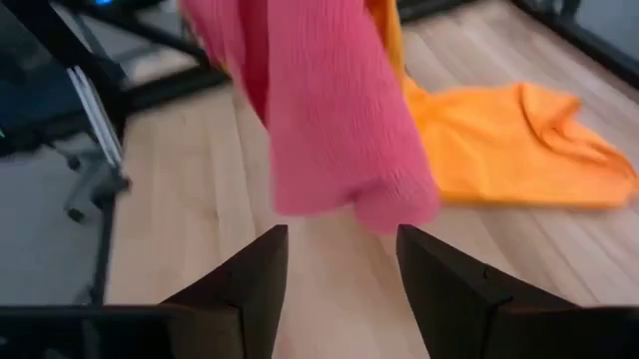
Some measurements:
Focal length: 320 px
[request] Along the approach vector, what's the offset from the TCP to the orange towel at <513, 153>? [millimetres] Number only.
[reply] 283
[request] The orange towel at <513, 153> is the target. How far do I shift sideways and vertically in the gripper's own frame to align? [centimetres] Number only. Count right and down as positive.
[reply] [+22.7, +5.0]
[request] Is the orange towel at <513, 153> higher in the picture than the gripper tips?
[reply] yes
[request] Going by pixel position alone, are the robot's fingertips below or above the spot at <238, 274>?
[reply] above
